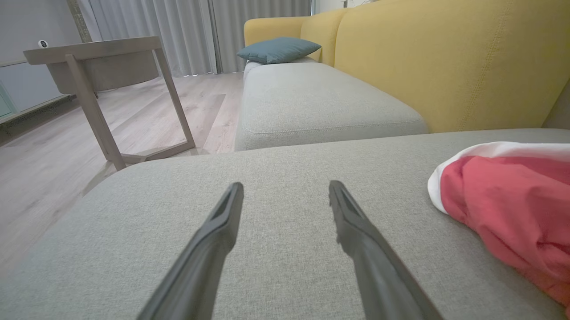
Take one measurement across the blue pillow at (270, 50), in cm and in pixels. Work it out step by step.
Real span ≈ 65.3 cm
Edges: (237, 53), (320, 47)
Span in pixels = √((320 − 237)² + (53 − 47)²) = 83 px
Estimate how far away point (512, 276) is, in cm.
17.7
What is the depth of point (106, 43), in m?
0.679
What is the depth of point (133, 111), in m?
1.900
